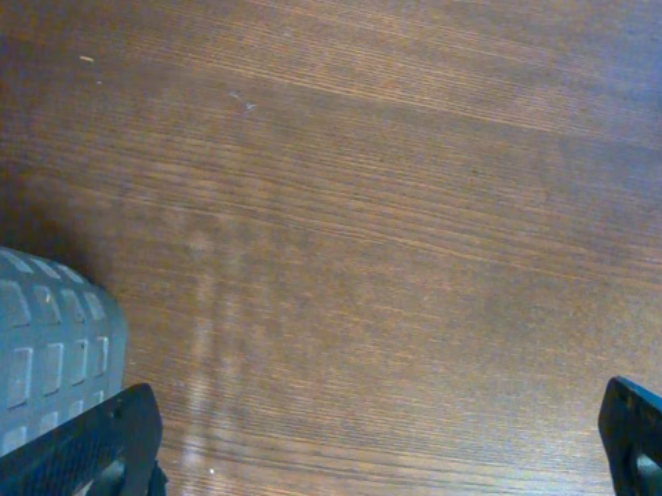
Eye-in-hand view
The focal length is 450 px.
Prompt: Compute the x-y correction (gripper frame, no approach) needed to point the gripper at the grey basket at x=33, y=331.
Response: Left: 162 mm, then down: 53 mm

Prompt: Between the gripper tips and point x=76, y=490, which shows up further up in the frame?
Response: The gripper tips

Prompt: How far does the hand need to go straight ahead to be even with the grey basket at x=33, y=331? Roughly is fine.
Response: 97 mm

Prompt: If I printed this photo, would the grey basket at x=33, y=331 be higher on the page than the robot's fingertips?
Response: Yes

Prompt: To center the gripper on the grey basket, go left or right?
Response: Left

